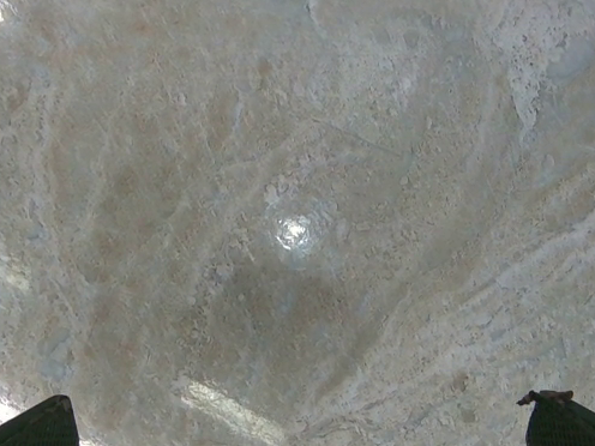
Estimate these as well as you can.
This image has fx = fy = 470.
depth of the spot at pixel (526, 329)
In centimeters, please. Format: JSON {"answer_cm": 16.4}
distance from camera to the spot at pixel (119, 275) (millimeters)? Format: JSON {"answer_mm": 126}
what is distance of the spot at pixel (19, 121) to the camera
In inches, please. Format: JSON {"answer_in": 4.6}
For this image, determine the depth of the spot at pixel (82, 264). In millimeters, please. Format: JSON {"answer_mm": 124}
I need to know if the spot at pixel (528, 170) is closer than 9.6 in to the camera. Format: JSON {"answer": true}
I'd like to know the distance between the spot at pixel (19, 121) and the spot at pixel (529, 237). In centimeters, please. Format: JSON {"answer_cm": 15.8}
